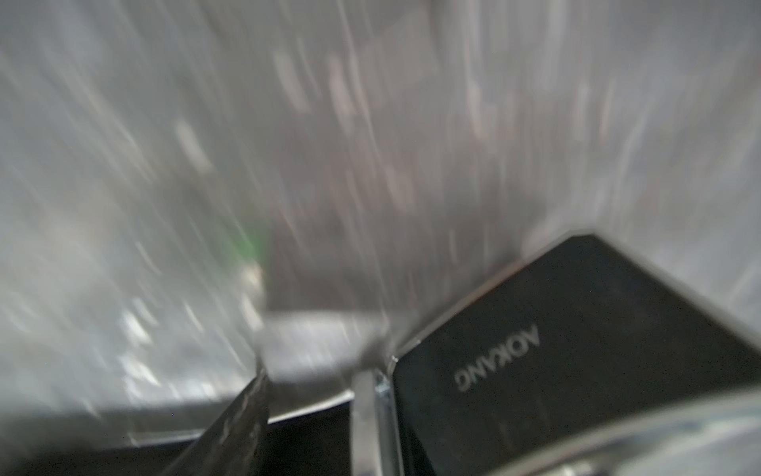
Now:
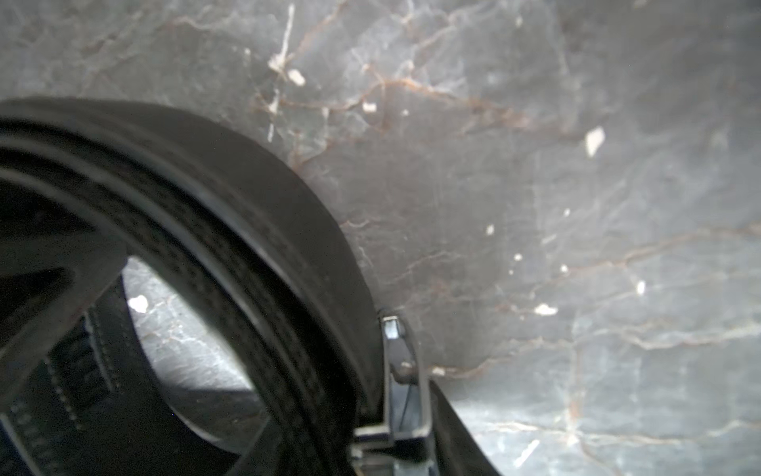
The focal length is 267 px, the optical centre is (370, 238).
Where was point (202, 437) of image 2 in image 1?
out of view
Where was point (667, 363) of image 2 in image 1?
out of view
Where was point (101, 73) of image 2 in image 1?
out of view
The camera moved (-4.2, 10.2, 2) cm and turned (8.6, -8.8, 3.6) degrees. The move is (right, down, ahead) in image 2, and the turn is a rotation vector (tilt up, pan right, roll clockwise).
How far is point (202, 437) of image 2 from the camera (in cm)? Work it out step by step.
Match in image 1: out of view, so can't triangulate
Estimated depth ≈ 11.8 cm
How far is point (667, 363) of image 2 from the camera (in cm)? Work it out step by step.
Match in image 1: out of view, so can't triangulate
Estimated depth ≈ 8.7 cm
